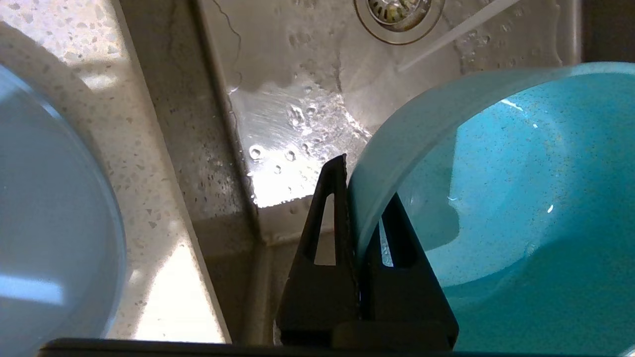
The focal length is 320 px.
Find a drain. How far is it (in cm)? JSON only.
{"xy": [398, 20], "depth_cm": 39.3}
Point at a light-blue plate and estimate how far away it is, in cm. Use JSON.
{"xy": [62, 242], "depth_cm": 16.2}
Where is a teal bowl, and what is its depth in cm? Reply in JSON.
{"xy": [503, 150], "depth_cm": 13.3}
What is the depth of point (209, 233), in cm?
22.5
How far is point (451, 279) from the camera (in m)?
0.144
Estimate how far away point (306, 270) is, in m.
0.083
